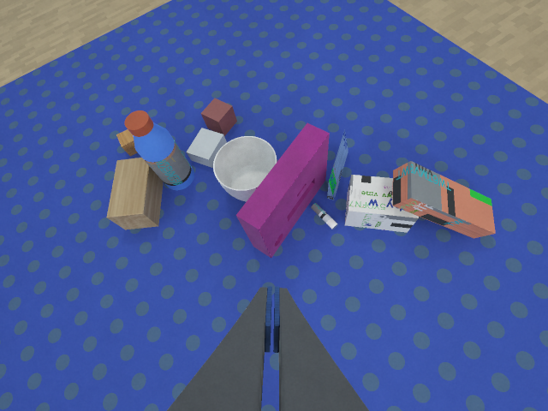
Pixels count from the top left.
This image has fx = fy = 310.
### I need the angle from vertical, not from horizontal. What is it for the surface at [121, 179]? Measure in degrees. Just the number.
90

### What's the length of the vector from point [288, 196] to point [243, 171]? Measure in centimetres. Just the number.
14.8

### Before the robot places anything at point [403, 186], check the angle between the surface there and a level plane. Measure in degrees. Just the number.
59

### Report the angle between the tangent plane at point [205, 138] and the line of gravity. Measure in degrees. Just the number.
90

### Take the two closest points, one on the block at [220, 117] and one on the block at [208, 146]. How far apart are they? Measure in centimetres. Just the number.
1.1

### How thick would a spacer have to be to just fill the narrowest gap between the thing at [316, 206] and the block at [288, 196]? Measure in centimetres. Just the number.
0.6

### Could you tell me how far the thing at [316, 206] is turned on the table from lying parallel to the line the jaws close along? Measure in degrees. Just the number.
49

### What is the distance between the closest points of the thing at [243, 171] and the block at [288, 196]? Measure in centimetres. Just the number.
1.7

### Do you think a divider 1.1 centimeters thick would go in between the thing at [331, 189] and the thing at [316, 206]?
Yes

